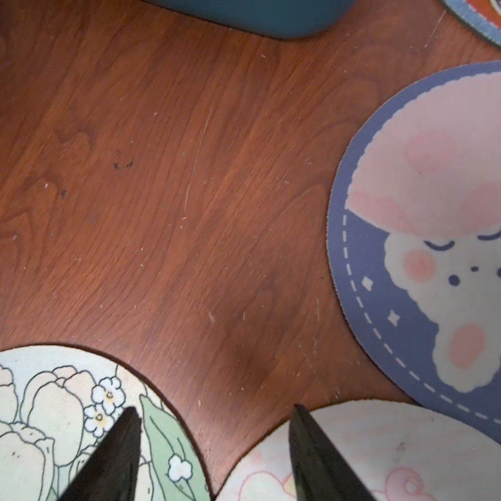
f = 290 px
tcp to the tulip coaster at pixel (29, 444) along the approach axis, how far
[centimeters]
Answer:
3.0
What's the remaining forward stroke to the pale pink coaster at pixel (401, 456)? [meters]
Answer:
0.020
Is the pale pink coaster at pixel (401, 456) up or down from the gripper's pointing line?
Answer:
down
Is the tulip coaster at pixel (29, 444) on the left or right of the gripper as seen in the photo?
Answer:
left
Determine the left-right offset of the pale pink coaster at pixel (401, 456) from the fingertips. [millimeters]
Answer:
right: 83
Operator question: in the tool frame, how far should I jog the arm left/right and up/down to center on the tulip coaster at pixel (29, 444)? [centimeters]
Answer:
left: 9.6, down: 5.8
